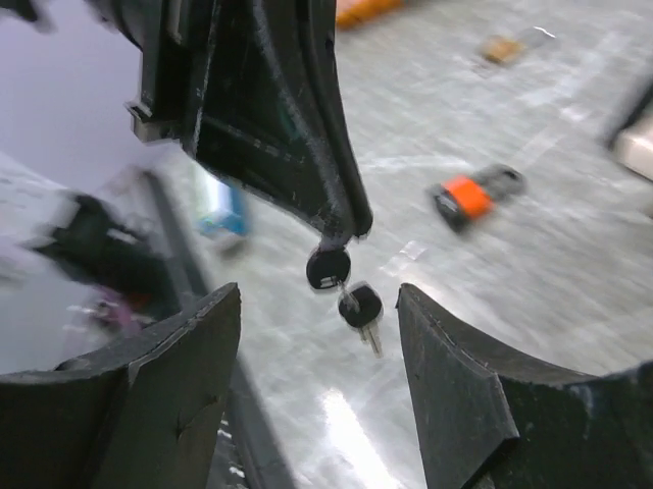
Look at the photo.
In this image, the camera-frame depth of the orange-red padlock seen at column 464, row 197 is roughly 14.8 inches.
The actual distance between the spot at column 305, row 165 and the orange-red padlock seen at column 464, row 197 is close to 9.8 inches.
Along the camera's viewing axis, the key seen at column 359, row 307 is 8.0 inches out.
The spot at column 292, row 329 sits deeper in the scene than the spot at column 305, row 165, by 9.3 inches.
